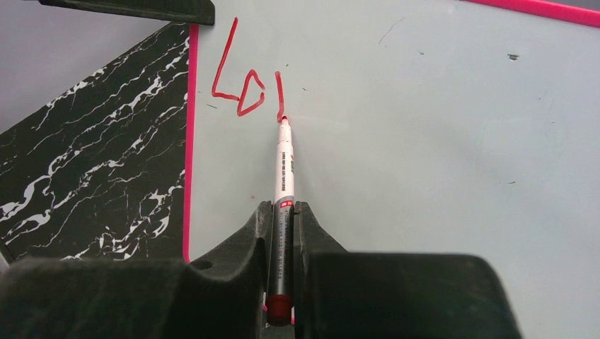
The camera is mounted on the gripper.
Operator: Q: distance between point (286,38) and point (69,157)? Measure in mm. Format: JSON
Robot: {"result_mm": 370}
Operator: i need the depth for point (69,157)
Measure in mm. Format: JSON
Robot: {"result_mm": 399}
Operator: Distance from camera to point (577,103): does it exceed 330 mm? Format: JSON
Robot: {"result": false}
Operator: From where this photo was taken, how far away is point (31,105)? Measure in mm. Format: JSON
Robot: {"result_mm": 448}
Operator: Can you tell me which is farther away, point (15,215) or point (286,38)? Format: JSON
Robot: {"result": "point (15,215)"}
